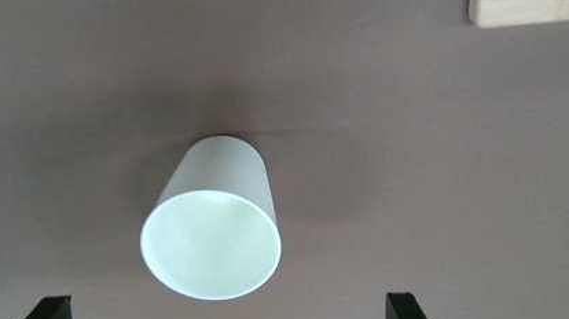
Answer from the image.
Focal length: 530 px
I want to know the distance between the gripper fingertips and the cup.
A) 17.2 centimetres
B) 74.5 centimetres
C) 35.8 centimetres
D) 8.2 centimetres
A
